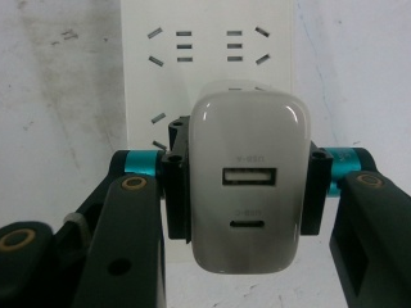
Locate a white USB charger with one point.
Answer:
[250, 184]

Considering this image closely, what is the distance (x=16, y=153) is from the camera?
170mm

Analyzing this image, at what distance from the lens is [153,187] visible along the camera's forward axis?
0.075 meters

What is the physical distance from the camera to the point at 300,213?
8.6 centimetres

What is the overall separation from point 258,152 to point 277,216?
0.071 feet

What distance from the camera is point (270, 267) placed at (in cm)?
9.0

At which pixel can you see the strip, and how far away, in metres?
(208,51), 0.140 metres

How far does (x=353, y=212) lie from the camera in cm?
6.9

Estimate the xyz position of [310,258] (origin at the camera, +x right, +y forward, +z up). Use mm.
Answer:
(69, 182, -69)

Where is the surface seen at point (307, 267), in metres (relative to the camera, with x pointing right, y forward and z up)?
(0.068, 0.182, -0.075)

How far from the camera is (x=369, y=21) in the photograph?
0.559 feet

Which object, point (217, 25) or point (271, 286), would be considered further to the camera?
point (271, 286)

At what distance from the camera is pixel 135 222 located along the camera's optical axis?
0.062 meters

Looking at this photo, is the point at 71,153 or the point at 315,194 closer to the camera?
the point at 315,194

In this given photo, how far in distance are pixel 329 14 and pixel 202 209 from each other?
0.154 metres

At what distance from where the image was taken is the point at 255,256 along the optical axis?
0.294 ft

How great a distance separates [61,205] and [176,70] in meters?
0.110

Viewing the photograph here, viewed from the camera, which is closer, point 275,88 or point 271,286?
point 275,88

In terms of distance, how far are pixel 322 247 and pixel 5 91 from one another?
0.218 metres
